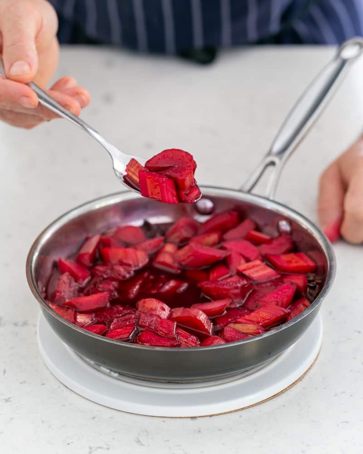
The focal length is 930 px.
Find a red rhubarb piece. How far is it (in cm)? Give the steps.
Pixel: (198, 255)
Edges: (174, 256), (228, 254)
Size in the image = sqrt((228 - 174)^2 + (256 - 254)^2) = 54 px
Actual size ≈ 3.8 cm
Distance = focal length * actual size / size in the image = 930 * 3.8 / 54 = 65.4 cm
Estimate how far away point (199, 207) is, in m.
0.705
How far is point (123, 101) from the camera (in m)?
0.967
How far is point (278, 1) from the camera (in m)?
0.951
